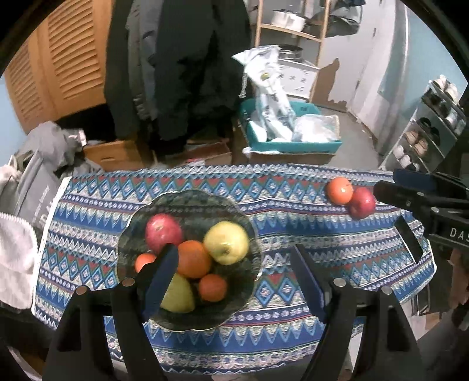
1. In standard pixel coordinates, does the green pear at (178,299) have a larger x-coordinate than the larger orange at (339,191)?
no
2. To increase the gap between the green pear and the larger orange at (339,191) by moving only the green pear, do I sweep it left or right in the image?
left
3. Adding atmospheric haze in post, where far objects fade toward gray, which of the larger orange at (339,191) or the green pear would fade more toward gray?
the larger orange
